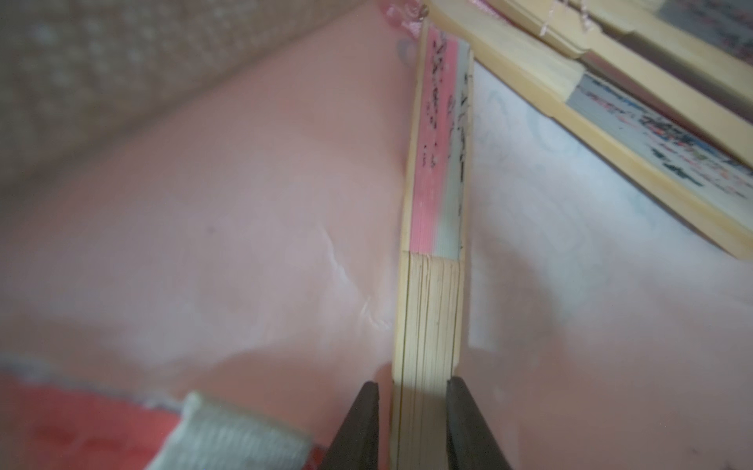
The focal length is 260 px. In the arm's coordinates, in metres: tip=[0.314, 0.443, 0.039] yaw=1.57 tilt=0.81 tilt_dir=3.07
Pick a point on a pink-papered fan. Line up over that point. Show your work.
Pink-papered fan: at (431, 317)
Going straight down, the gripper lands at: (395, 392)
Offset right in the image ≈ 0.013 m
Offset up in the image ≈ 0.025 m
Image right, in the arm's axes = (cos(yaw), sin(yaw)) = (cos(1.57), sin(1.57)) = (0.001, 1.000)
Image up, in the arm's axes = (-sin(yaw), cos(yaw)) = (-1.000, 0.001)
Move = offset right · image right + offset up · image up = 0.013 · (0.001, 1.000) + 0.025 · (-1.000, 0.001) = (-0.025, 0.013) m
New position = tip + move = (0.314, 0.443) + (-0.025, 0.013) = (0.289, 0.456) m
Length of the move = √((-0.025)² + 0.013²) = 0.028 m
Lined up to begin with (within 0.02 m)? 0.028 ≥ 0.02, so no
